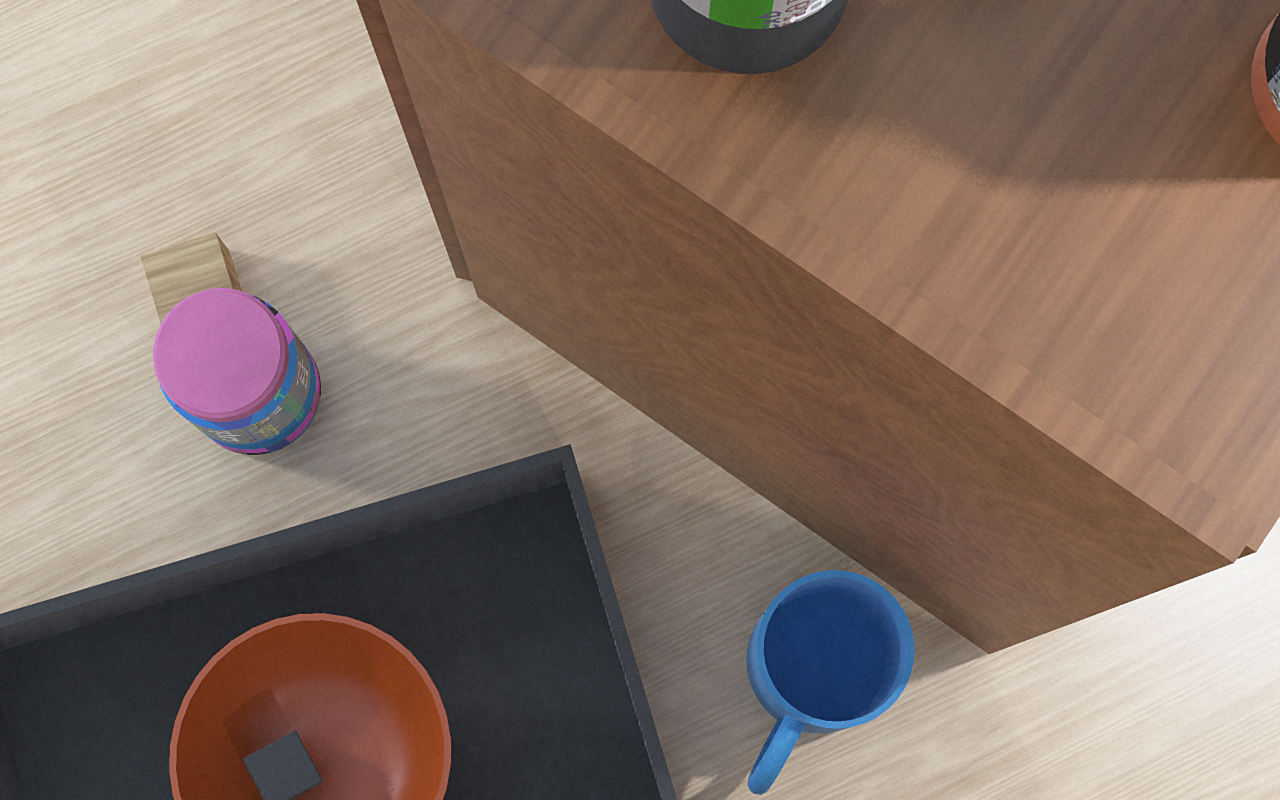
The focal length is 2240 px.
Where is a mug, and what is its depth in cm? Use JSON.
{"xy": [825, 661], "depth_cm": 106.7}
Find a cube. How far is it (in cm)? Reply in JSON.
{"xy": [283, 769], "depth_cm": 100.0}
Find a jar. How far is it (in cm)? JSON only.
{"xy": [236, 371], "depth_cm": 99.0}
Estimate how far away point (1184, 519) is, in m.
0.632
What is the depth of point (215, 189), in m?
1.111
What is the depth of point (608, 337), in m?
0.961
